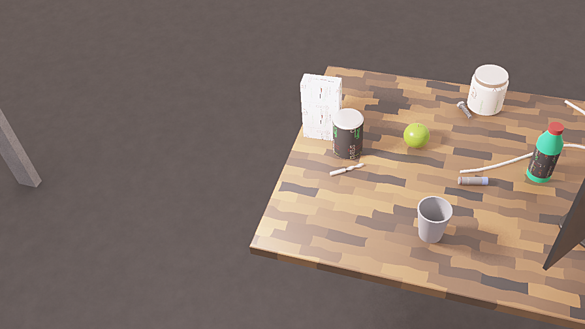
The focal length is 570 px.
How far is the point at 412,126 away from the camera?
1388 millimetres

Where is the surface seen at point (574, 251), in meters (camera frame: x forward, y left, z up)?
(1.183, -0.588, -0.182)

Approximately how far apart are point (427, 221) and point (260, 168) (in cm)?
155.7

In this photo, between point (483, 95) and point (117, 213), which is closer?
point (483, 95)

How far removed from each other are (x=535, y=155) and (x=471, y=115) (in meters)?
0.230

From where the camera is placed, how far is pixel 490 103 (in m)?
1.443

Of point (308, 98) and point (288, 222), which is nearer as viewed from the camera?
point (288, 222)

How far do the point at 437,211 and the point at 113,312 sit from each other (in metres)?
1.463

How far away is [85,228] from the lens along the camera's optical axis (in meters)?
2.471

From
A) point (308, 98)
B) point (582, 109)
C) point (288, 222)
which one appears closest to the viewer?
point (288, 222)

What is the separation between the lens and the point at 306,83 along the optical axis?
1339 millimetres

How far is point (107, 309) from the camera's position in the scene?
219.0cm

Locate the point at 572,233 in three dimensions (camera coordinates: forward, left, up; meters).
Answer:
(0.982, -0.484, -0.119)

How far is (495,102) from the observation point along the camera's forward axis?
1441mm

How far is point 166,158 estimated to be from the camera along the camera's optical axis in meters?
2.736

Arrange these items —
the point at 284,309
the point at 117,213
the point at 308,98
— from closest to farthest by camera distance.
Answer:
the point at 308,98, the point at 284,309, the point at 117,213

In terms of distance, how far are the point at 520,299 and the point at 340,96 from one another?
0.600m

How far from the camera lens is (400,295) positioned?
215.4 cm

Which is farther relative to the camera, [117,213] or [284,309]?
[117,213]

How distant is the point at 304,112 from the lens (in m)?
1.405

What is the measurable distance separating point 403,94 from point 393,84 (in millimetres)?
52

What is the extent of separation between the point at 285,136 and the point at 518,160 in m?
1.543

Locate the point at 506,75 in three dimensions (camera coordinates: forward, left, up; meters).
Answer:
(1.423, -0.537, 0.224)
